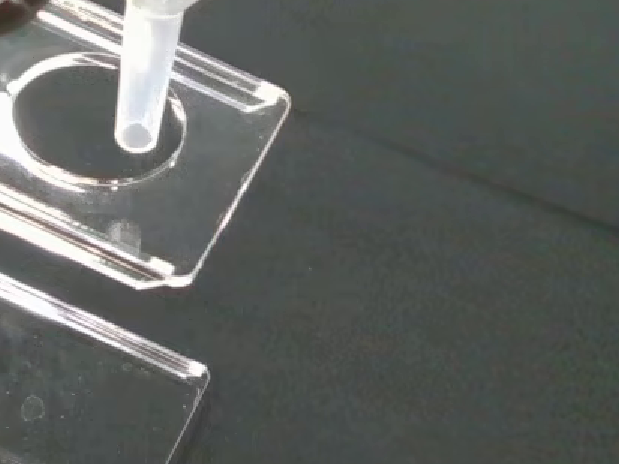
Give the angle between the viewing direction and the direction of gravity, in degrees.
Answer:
40
